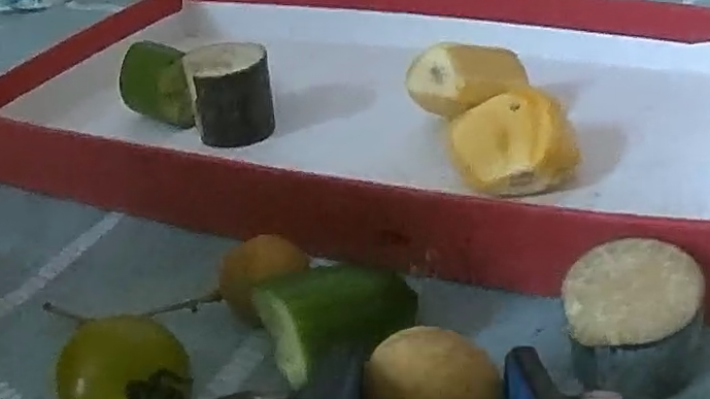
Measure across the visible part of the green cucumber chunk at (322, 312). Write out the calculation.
Actual size: about 3.8 cm
Endpoints: (272, 340), (396, 274)
Size in the image = sqrt((396 - 272)^2 + (340 - 274)^2) = 140 px
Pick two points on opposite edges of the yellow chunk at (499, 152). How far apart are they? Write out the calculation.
Actual size: about 4.4 cm
Endpoints: (457, 169), (570, 124)
Size in the image = sqrt((570 - 457)^2 + (169 - 124)^2) = 122 px
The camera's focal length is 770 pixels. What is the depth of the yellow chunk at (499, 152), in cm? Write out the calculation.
Distance = focal length * actual size / size in the image = 770 * 4.4 / 122 = 27.8 cm
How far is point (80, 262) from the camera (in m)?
0.25
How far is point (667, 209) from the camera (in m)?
0.26
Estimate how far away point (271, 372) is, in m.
0.21
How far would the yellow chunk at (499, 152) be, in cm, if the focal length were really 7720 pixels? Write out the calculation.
Distance = focal length * actual size / size in the image = 7720 * 4.4 / 122 = 278.4 cm
